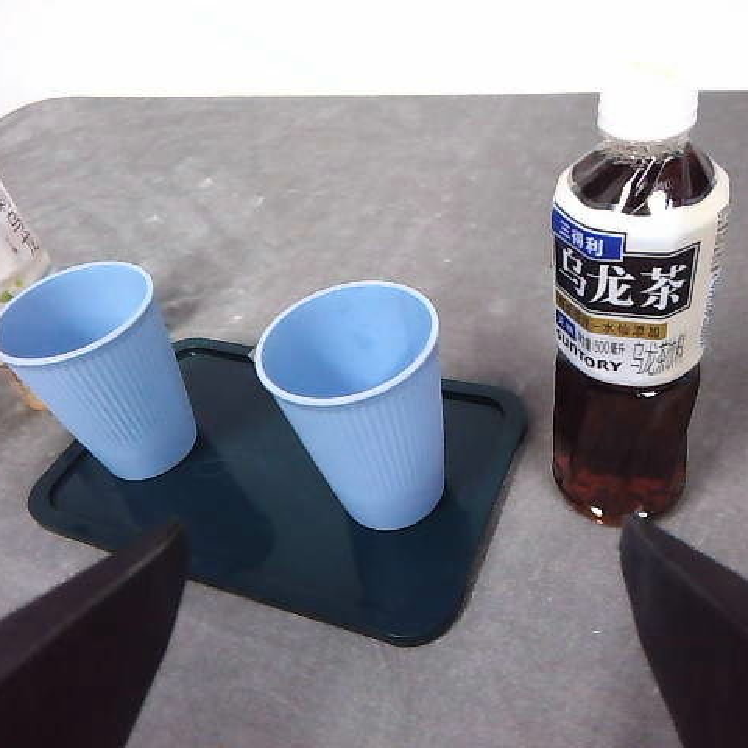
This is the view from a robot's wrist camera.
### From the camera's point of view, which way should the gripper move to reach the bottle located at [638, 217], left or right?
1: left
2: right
2

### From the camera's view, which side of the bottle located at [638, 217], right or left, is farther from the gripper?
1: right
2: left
1

